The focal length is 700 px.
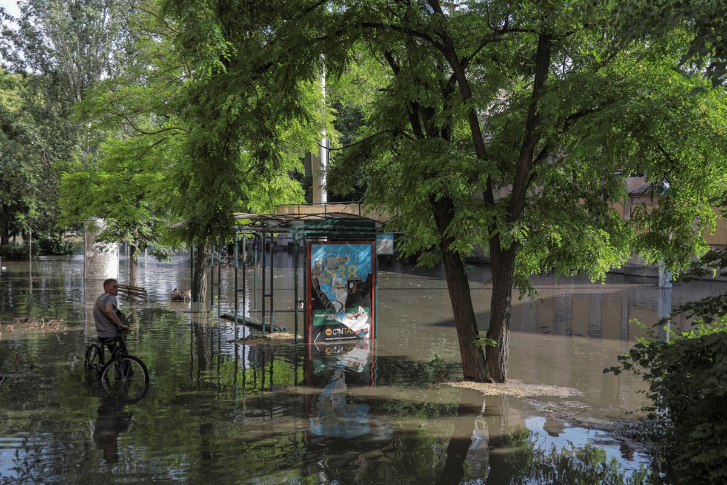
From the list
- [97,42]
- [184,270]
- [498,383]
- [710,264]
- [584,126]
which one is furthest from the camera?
[184,270]

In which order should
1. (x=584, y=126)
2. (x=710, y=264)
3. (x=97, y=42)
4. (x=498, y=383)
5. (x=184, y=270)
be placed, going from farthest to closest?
1. (x=184, y=270)
2. (x=97, y=42)
3. (x=498, y=383)
4. (x=584, y=126)
5. (x=710, y=264)

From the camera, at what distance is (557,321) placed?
70.3 ft

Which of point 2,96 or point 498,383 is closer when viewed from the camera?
point 498,383

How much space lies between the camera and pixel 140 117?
23.7 metres

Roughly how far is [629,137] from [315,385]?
6.41 m

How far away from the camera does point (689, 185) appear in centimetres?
1084

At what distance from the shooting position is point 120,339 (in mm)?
11359

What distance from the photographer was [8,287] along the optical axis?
1214 inches

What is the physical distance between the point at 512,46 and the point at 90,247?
27.0 meters

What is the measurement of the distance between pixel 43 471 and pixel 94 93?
628 inches

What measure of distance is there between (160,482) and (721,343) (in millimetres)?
5724

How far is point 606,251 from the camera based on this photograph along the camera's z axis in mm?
12172

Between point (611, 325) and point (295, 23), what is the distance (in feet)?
45.4

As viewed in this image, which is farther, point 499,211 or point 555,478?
point 499,211

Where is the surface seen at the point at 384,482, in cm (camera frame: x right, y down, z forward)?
(22, 247, 721)

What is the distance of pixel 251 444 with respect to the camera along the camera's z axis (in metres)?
8.38

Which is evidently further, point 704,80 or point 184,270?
point 184,270

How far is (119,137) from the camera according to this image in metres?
29.3

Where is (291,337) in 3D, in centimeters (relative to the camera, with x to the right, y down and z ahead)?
(-178, 235, 1739)

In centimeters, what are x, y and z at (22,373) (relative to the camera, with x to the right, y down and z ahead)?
(-599, 229, 1231)

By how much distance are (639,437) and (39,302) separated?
21.4 metres

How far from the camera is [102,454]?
785cm
